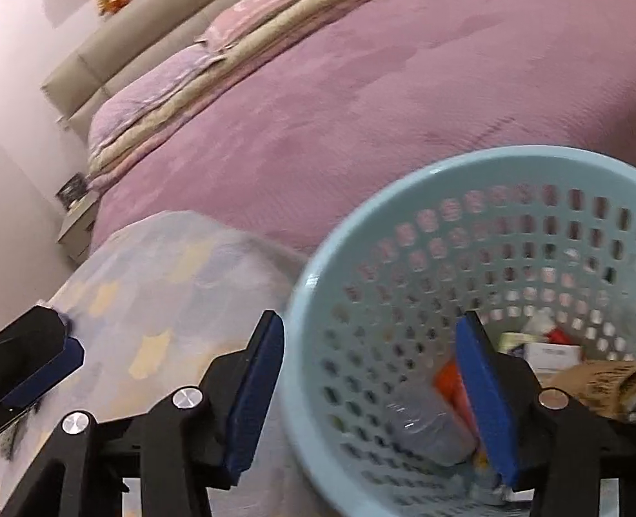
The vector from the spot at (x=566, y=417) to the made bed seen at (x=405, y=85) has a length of 79.9 cm.
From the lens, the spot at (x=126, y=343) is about 32.5 cm away.
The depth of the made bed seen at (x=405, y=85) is 75.1 cm.
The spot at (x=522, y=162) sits 24.7 cm from the camera.
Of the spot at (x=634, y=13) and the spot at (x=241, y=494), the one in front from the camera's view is the spot at (x=241, y=494).
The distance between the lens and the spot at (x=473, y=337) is 10.2 cm.
